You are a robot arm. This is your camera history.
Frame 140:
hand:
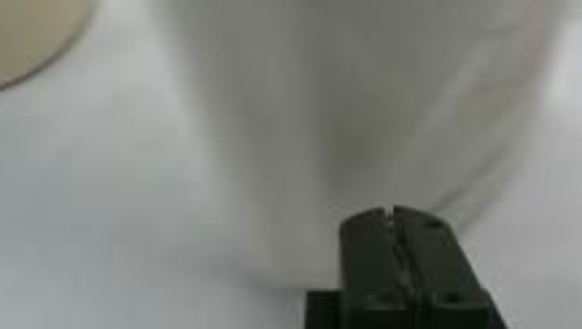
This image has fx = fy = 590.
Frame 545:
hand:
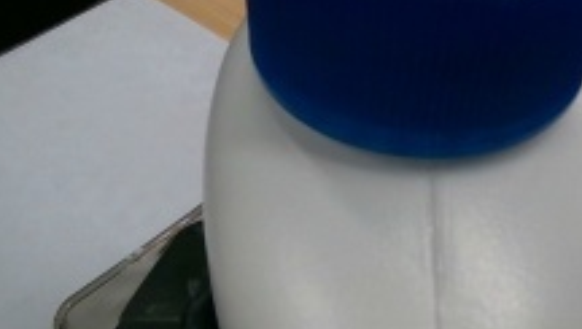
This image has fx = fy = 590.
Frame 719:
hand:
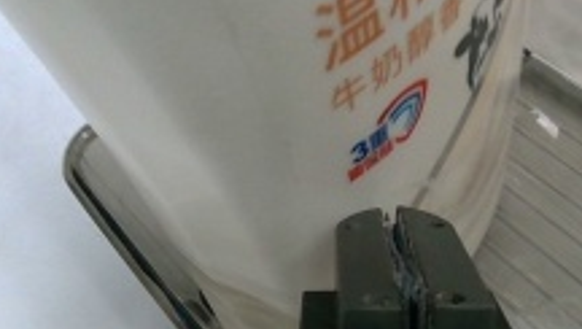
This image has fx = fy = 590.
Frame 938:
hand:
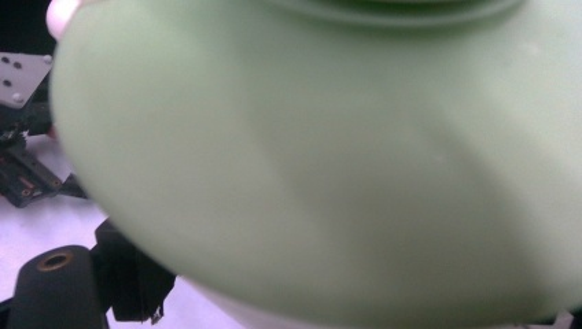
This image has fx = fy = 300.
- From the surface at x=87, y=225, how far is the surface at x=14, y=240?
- Approximately 60 millimeters
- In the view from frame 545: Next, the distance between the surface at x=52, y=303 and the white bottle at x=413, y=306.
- Approximately 267 millimeters
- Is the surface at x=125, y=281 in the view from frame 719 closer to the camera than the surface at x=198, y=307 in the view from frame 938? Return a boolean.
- True
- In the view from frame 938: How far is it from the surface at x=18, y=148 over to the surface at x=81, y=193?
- Approximately 59 millimeters
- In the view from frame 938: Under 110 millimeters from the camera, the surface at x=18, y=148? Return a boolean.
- False
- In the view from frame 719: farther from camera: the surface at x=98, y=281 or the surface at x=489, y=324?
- The surface at x=98, y=281
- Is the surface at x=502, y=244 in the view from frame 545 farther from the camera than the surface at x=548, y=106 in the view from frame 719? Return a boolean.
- False
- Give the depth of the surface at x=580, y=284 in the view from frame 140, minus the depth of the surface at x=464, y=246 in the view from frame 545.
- 75 millimeters
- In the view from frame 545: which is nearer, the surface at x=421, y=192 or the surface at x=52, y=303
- The surface at x=421, y=192
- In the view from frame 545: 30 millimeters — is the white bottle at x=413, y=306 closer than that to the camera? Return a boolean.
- False
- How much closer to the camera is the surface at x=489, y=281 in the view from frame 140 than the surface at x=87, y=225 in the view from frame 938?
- 135 millimeters
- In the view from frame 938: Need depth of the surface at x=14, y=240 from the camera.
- Approximately 266 millimeters
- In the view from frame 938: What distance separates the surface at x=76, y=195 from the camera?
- Approximately 270 millimeters
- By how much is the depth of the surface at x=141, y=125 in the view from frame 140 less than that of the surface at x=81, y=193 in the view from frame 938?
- 81 millimeters
